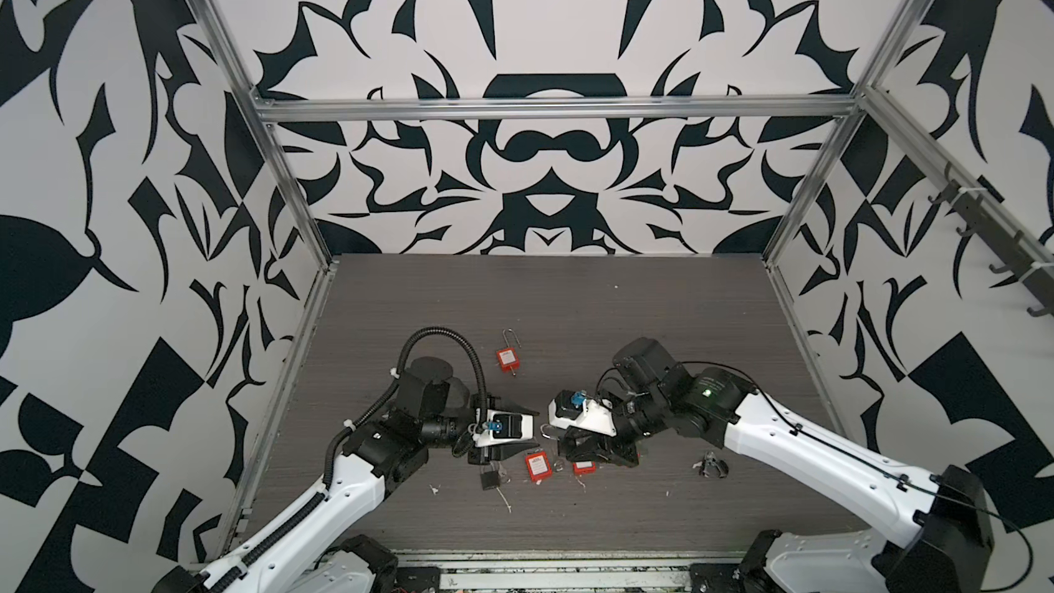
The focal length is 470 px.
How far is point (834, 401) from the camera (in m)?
1.036
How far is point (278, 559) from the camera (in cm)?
44.5
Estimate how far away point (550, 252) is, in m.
1.282
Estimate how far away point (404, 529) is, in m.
0.822
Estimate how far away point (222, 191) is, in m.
0.901
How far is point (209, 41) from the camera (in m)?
0.848
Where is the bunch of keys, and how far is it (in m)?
(709, 461), 0.885 m
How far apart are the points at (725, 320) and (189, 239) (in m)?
1.116
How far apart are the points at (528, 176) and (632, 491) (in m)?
0.716
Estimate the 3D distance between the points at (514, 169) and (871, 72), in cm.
72.5
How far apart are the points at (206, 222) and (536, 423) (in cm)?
69.3
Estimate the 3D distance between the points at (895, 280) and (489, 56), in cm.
86.4
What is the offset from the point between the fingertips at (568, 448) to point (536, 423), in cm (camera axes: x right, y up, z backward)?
-5.0, 6.4, 10.3
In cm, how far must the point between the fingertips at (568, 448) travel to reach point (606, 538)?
21.1
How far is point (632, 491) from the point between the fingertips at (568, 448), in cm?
22.0
